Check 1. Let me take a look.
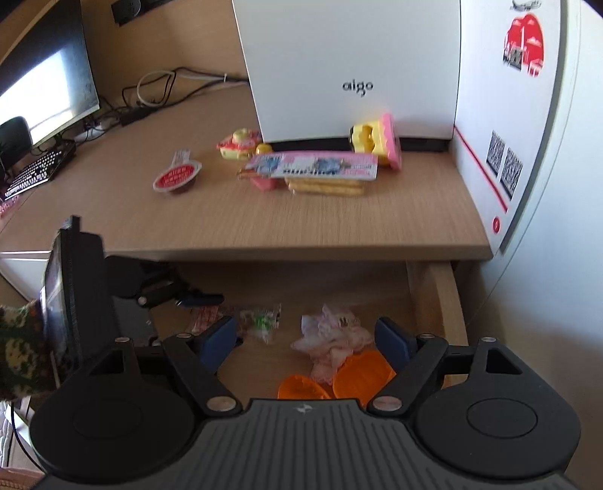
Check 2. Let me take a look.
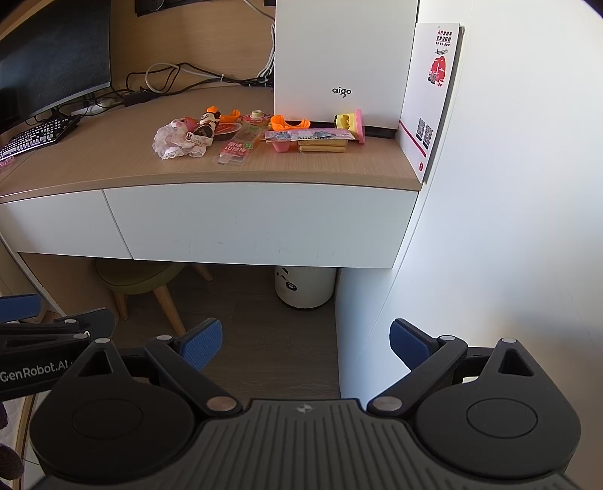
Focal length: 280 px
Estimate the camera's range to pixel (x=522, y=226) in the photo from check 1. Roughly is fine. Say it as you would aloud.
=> fifteen centimetres
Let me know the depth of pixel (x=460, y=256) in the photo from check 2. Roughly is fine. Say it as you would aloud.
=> twenty-seven centimetres
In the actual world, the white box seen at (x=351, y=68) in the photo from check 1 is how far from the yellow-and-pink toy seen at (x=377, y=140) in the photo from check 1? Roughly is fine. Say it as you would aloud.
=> seven centimetres
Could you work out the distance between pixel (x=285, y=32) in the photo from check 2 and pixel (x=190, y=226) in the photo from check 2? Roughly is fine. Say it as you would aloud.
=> thirty-four centimetres
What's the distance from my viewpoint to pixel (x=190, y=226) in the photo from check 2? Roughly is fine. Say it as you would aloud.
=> forty-two centimetres
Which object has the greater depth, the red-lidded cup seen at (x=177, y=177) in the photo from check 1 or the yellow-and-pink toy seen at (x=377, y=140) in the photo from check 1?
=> the red-lidded cup
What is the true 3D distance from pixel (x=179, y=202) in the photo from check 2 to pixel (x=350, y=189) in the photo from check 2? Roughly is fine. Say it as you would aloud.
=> twenty-five centimetres
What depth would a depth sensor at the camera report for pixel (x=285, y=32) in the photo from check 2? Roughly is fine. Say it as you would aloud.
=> thirty-four centimetres
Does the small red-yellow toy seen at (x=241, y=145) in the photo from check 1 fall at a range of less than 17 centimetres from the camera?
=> nope
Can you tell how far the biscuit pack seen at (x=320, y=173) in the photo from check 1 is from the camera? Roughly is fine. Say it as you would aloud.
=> twenty-three centimetres
